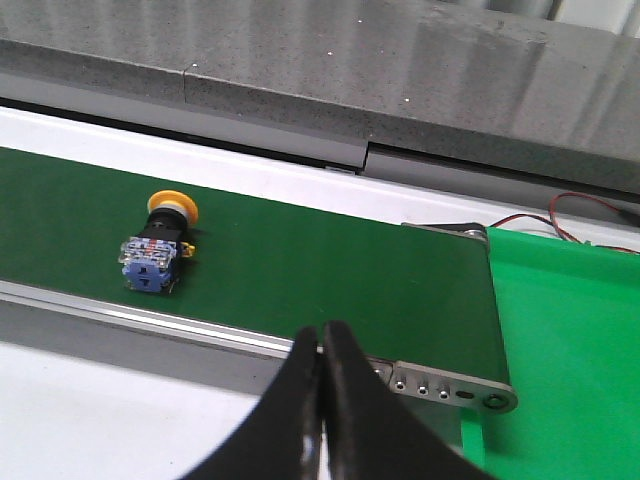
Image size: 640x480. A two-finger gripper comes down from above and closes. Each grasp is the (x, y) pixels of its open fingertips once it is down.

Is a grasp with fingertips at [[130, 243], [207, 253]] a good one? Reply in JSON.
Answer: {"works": true}

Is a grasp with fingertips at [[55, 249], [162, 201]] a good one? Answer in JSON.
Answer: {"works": false, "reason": "slips"}

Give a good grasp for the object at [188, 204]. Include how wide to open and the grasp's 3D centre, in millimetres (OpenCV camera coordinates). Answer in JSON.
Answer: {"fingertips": [[110, 277], [200, 216]], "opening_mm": 90, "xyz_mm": [-119, 12, 372]}

